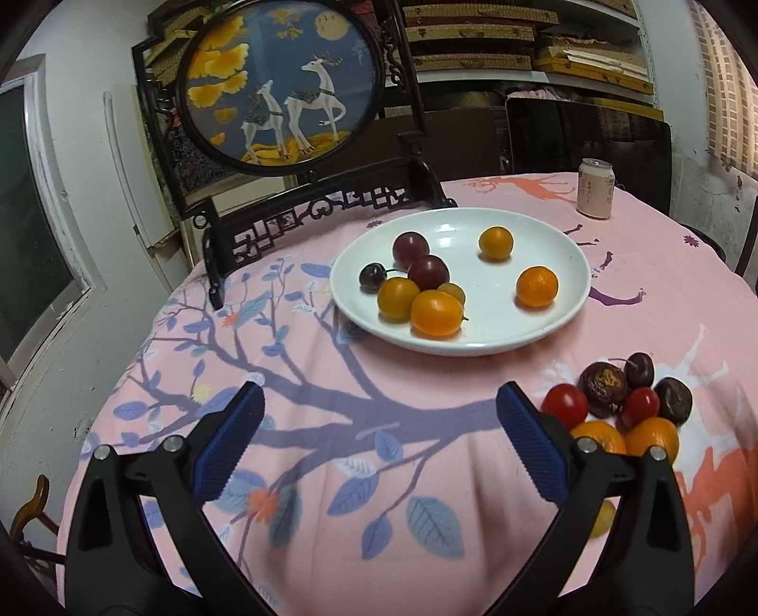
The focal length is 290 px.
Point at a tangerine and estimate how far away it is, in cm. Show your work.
Location: (435, 311)
Opposite edges: (411, 306), (461, 321)
Apparent size = √((461 − 411)² + (321 − 306)²) = 52 px
True size ≈ 4.0 cm
Distance = focal length × true size ÷ apparent size = 290 × 4.0 ÷ 52 = 22.3 cm
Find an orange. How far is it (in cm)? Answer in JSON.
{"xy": [538, 283], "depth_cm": 21.4}
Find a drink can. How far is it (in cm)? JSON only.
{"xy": [596, 174], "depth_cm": 31.9}
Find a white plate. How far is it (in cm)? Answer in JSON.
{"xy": [498, 326], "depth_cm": 22.2}
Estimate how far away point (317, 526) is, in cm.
12.8
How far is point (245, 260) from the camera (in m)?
0.415
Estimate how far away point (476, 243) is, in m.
0.337
